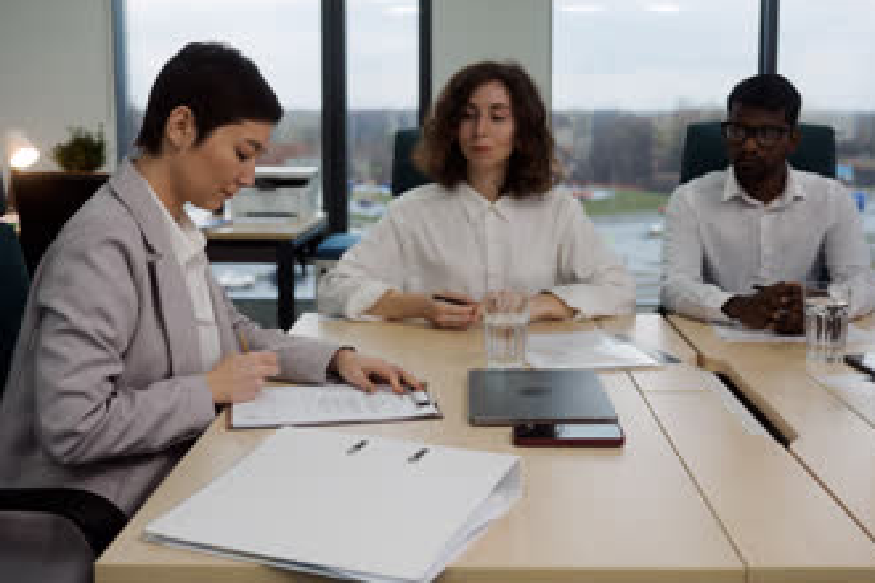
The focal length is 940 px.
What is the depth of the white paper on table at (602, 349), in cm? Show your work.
Edges: (526, 356), (676, 357)
Physical size ~ 27.6 cm
Size in pixels = sqrt((676 - 526)**2 + (357 - 356)**2) = 150 px
Depth = focal length * physical size / size in pixels = 940 * 27.6 / 150 = 173.0 cm
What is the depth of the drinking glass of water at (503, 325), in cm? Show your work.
Edges: (506, 291), (506, 367)
Physical size ~ 13.2 cm
Size in pixels = 367 - 291 = 76 px
Depth = focal length * physical size / size in pixels = 940 * 13.2 / 76 = 163.3 cm
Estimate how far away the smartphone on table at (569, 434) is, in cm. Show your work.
Edges: (512, 434), (624, 434)
Physical size ~ 14.4 cm
Size in pixels = 624 - 512 = 112 px
Depth = focal length * physical size / size in pixels = 940 * 14.4 / 112 = 120.9 cm
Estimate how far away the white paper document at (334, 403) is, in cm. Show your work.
Edges: (229, 409), (434, 400)
Physical size ~ 29.9 cm
Size in pixels = sqrt((434 - 229)**2 + (409 - 400)**2) = 205 px
Depth = focal length * physical size / size in pixels = 940 * 29.9 / 205 = 137.1 cm
